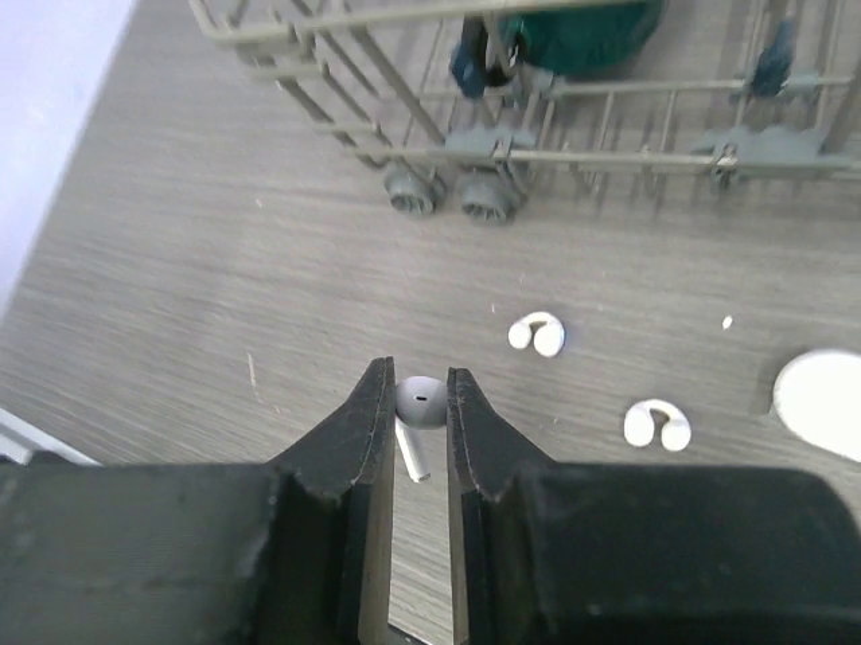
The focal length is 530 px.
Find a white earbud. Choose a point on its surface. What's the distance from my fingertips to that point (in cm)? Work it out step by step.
Where the fingertips would meet: pixel (422, 385), depth ~ 14.9 cm
White earbud: pixel (548, 341), depth ~ 26.0 cm
Ahead = object depth - fingertip depth = 26.0 - 14.9 = 11.1 cm
Right of the fingertips ~ 6.0 cm
Down from the fingertips ~ -0.8 cm
Distance = sqrt(ahead**2 + right**2 + down**2) = sqrt(11.1**2 + 6.0**2 + (-0.8)**2) = 12.6 cm
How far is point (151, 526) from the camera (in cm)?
3.1
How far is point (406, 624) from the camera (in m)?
0.265
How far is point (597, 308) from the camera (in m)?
0.266
